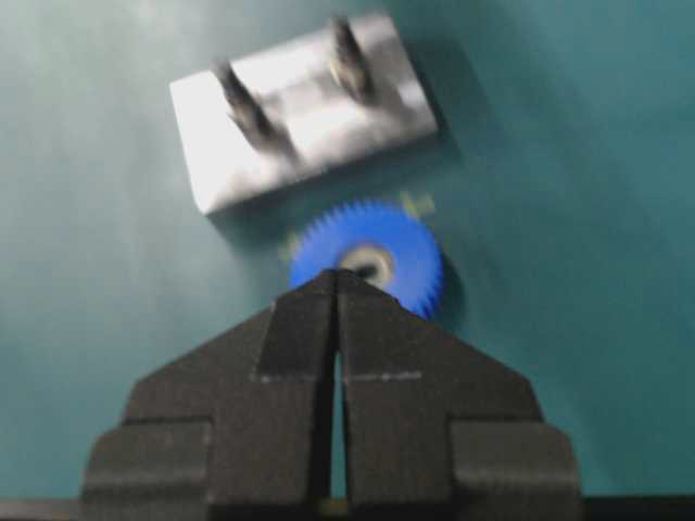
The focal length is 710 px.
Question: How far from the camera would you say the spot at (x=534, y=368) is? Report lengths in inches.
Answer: 13.9

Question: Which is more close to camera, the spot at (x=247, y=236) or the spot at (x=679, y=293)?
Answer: spot at (x=679, y=293)

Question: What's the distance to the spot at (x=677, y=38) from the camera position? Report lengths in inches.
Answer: 16.0

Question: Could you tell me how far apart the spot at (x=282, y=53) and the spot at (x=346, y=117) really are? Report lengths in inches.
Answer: 2.8

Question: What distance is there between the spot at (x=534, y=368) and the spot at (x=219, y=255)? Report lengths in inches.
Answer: 7.5

